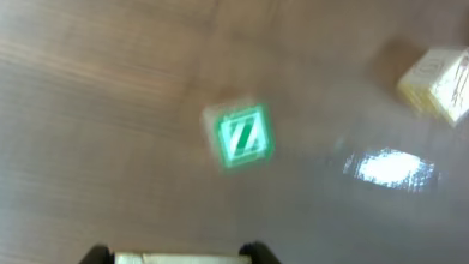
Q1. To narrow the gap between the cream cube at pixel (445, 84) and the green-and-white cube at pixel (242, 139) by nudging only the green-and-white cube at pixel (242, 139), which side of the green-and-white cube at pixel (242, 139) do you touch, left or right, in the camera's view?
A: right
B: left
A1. B

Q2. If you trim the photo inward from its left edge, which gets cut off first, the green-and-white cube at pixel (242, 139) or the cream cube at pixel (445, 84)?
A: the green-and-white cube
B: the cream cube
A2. A

